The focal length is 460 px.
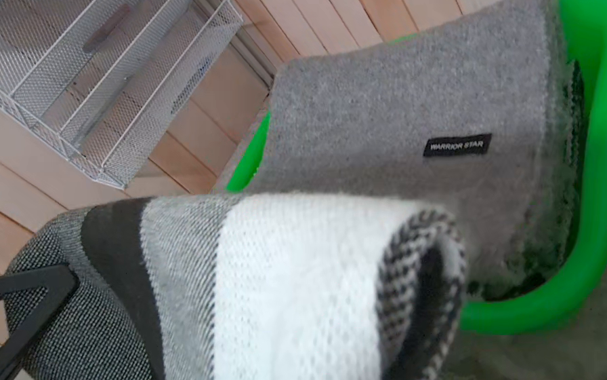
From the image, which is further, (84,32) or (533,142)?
(84,32)

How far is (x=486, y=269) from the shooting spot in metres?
0.26

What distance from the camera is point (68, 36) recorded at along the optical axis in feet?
2.08

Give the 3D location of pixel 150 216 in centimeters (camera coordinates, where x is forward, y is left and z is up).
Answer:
(19.5, 6.4, -1.0)

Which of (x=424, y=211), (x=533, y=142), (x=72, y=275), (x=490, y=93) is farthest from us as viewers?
(x=490, y=93)

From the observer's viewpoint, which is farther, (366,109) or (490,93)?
(366,109)

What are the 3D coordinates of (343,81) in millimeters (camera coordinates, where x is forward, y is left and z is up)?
(455, -41, 103)

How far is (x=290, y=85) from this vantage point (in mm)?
504

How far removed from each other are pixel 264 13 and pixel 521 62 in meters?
0.57

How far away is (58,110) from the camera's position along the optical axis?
67.0 cm

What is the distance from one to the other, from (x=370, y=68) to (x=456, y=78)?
0.313 ft

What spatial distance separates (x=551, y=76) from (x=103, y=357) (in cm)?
32.7

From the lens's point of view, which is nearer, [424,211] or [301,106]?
[424,211]

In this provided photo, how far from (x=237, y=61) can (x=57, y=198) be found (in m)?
0.36

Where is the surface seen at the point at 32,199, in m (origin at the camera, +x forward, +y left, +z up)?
(0.679, 0.392, -0.012)

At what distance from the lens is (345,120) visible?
44.2cm

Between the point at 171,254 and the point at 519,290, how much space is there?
19.7cm

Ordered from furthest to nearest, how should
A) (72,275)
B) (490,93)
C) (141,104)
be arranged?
(141,104) > (490,93) > (72,275)

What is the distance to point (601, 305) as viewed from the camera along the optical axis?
12.00 inches

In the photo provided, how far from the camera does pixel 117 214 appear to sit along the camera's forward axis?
211 mm

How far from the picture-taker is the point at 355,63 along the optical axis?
45.0cm

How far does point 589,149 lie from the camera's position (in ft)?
0.89

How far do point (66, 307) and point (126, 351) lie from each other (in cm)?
4.4
